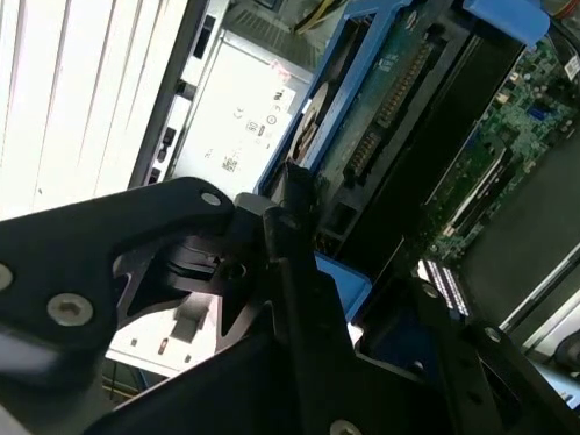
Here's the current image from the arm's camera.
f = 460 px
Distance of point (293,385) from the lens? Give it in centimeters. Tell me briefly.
The depth of point (293,385) is 6.9cm.
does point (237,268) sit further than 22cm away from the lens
no
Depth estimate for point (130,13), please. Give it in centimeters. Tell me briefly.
The range from the camera to point (130,13) is 45.0cm.
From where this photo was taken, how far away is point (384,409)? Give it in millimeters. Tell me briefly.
The z-distance from the camera to point (384,409) is 79mm.
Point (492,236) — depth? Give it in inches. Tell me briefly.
The z-distance from the camera to point (492,236) is 19.5in.
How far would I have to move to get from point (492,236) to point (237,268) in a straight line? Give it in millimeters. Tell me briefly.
distance from point (492,236) to point (237,268) is roughly 447mm
